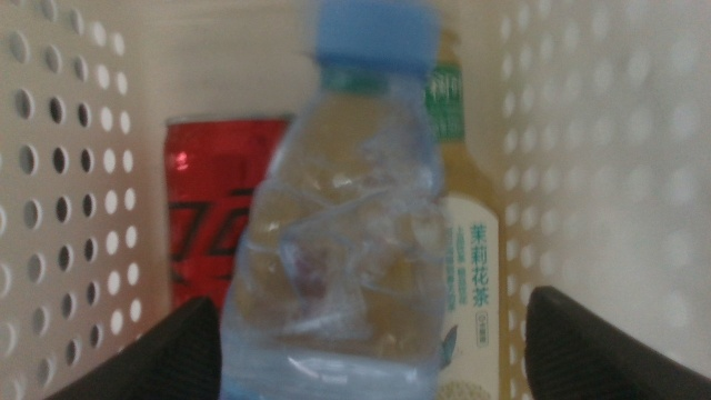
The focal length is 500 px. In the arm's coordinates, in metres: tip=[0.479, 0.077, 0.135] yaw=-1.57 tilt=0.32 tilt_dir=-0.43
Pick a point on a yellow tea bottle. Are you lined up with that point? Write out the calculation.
Yellow tea bottle: at (472, 256)
Going straight down, the gripper lands at: (344, 275)
Gap right in the picture ≈ 0.058 m
Gap up in the picture ≈ 0.000 m
Picture right, in the arm's axes = (cos(yaw), sin(yaw)) = (cos(-1.57), sin(-1.57)) = (0.001, -1.000)
Picture up, in the arm's axes = (-sin(yaw), cos(yaw)) = (1.000, 0.001)
Move = gap right * picture right + gap up * picture up = 0.058 * (0.001, -1.000) + 0.000 * (1.000, 0.001) = (0.000, -0.058) m
New position = tip + move = (0.479, 0.077) + (0.000, -0.058) = (0.479, 0.019) m
Distance to move = sqrt(0.000^2 + (-0.058)^2) = 0.058 m
Lined up (within 0.02 m)? 0.058 >= 0.02, so no
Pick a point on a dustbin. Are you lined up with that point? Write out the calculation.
Dustbin: at (67, 167)
Going straight down, the gripper lands at: (344, 275)
Gap right in the picture ≈ -0.096 m
Gap up in the picture ≈ 0.042 m
Picture right, in the arm's axes = (cos(yaw), sin(yaw)) = (cos(-1.57), sin(-1.57)) = (0.001, -1.000)
Picture up, in the arm's axes = (-sin(yaw), cos(yaw)) = (1.000, 0.001)
Move = gap right * picture right + gap up * picture up = -0.096 * (0.001, -1.000) + 0.042 * (1.000, 0.001) = (0.042, 0.096) m
New position = tip + move = (0.479, 0.077) + (0.042, 0.096) = (0.521, 0.173) m
Distance to move = sqrt(0.042^2 + 0.096^2) = 0.105 m
Lined up (within 0.02 m)? 0.105 >= 0.02, so no
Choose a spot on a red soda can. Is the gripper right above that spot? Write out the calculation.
Red soda can: at (212, 211)
Going straight down, the gripper lands at: (344, 275)
Gap right in the picture ≈ -0.048 m
Gap up in the picture ≈ 0.023 m
Picture right, in the arm's axes = (cos(yaw), sin(yaw)) = (cos(-1.57), sin(-1.57)) = (0.001, -1.000)
Picture up, in the arm's axes = (-sin(yaw), cos(yaw)) = (1.000, 0.001)
Move = gap right * picture right + gap up * picture up = -0.048 * (0.001, -1.000) + 0.023 * (1.000, 0.001) = (0.023, 0.048) m
New position = tip + move = (0.479, 0.077) + (0.023, 0.048) = (0.502, 0.125) m
Distance to move = sqrt(0.023^2 + 0.048^2) = 0.053 m
Lined up (within 0.02 m)? 0.053 >= 0.02, so no
